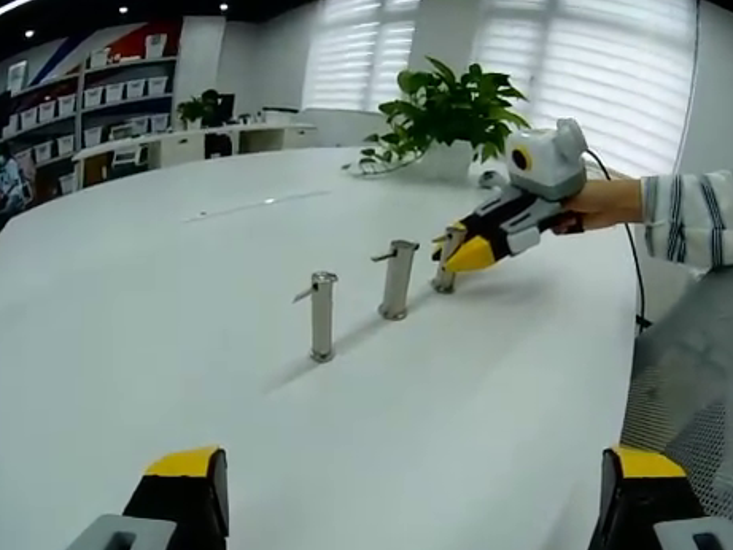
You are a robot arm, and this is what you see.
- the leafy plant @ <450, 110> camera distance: 784 millimeters
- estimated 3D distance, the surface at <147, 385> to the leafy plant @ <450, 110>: 858 millimeters
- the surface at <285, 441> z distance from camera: 169 millimeters
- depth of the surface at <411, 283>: 347 millimeters
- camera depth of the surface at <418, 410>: 197 millimeters
